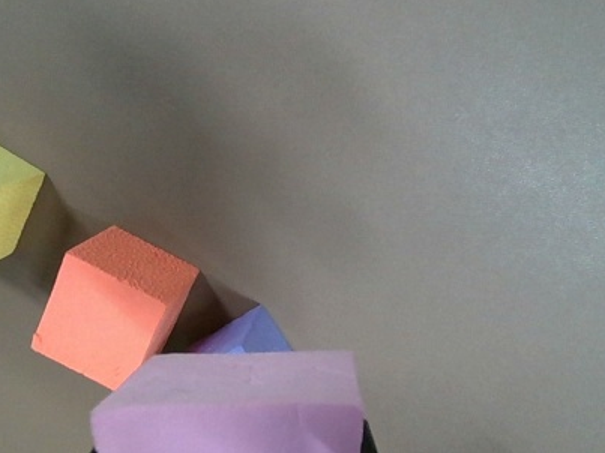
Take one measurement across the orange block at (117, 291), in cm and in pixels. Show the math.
Real size ≈ 8.1 cm
Edge pixels: (78, 371), (144, 240)
Size in pixels = √((144 − 78)² + (371 − 240)²) = 147 px
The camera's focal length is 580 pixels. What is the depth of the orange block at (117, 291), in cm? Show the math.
Depth = focal length × real size / size in pixels = 580 × 8.1 / 147 = 32.0 cm
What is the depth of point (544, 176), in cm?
30.3
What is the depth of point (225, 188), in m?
0.332
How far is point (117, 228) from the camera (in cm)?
34.6
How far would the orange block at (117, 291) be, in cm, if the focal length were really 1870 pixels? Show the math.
Depth = focal length × real size / size in pixels = 1870 × 8.1 / 147 = 103.0 cm
